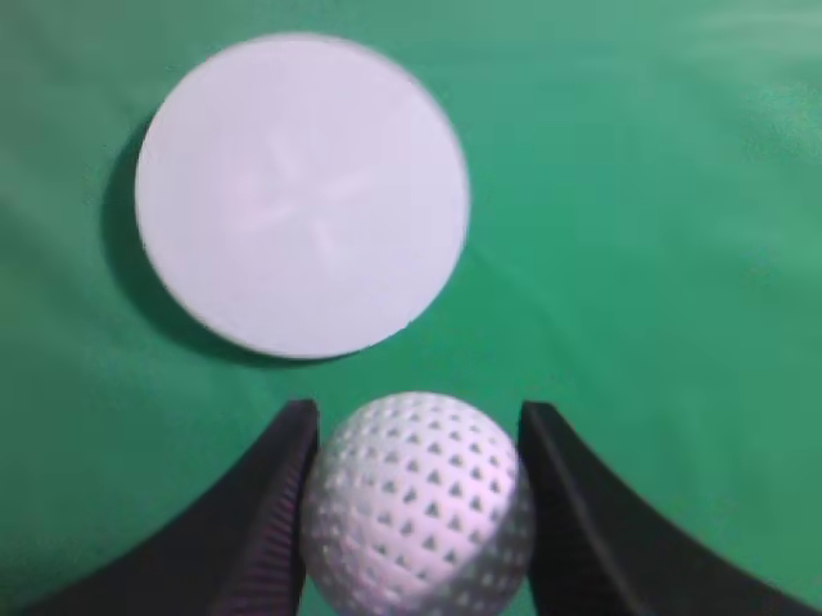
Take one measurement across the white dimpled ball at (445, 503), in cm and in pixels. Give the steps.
Physical size ~ 3.5 cm
Edge pixels: (305, 503), (532, 503)
Size in pixels = 532 - 305 = 227 px
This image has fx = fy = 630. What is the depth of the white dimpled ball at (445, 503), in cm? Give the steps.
Depth = focal length * physical size / size in pixels = 630 * 3.5 / 227 = 9.7 cm
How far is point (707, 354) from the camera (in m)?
0.24
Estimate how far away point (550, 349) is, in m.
0.24
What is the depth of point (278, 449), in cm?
9.6
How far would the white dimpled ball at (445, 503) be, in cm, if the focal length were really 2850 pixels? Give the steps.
Depth = focal length * physical size / size in pixels = 2850 * 3.5 / 227 = 43.9 cm
